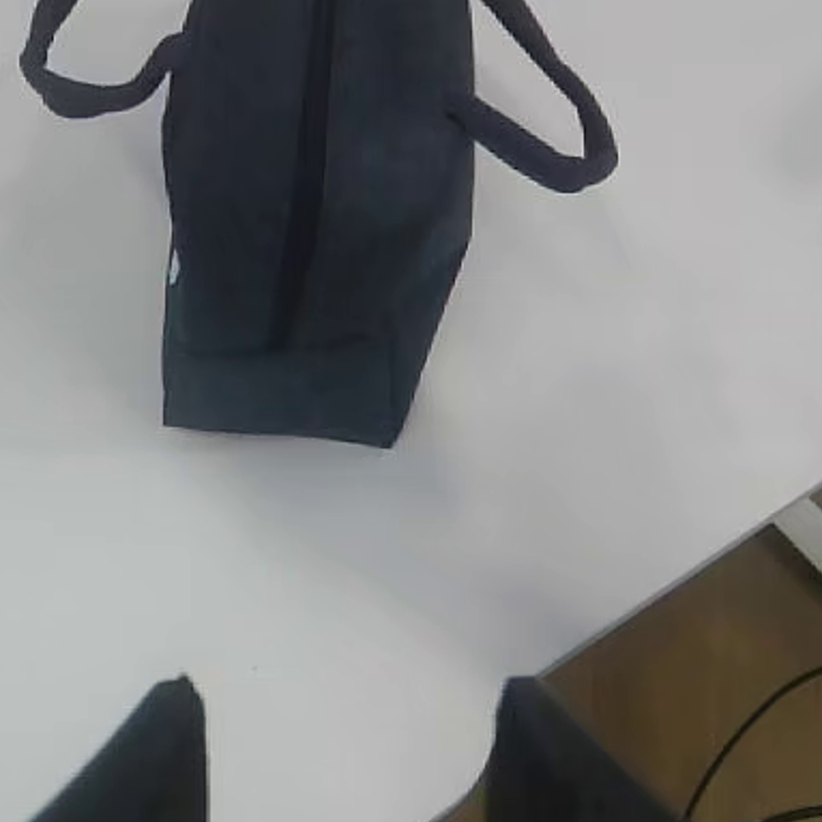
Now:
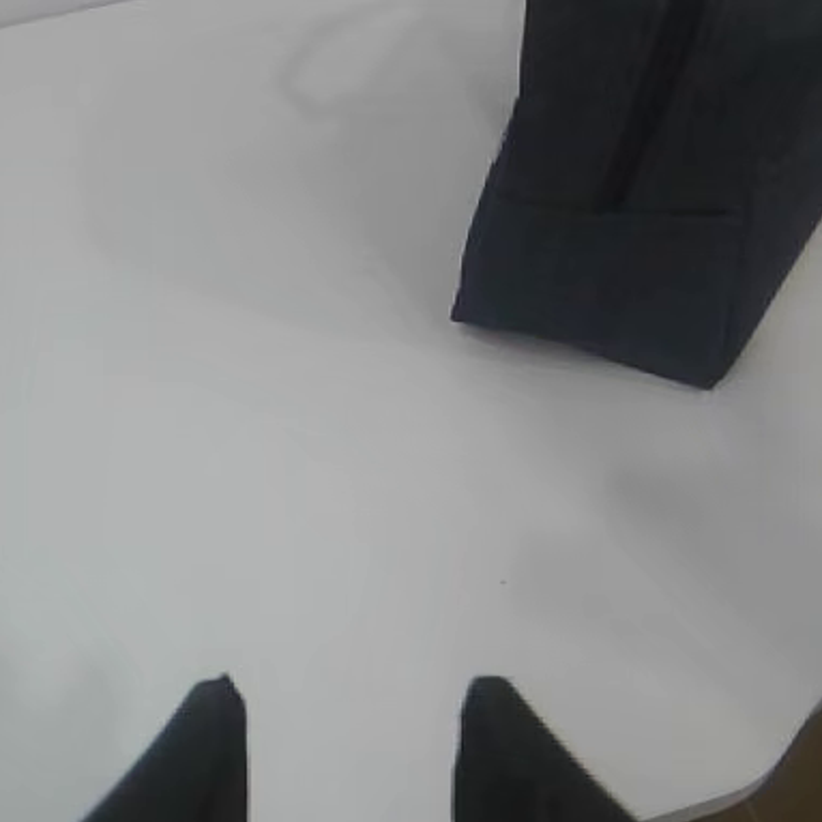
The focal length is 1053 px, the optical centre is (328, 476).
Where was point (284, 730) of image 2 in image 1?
out of view
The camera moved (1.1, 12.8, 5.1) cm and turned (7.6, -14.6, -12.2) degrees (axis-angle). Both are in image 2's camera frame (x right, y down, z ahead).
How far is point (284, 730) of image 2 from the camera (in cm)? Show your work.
In image 1: out of view, so can't triangulate
Estimated depth ≈ 35.3 cm
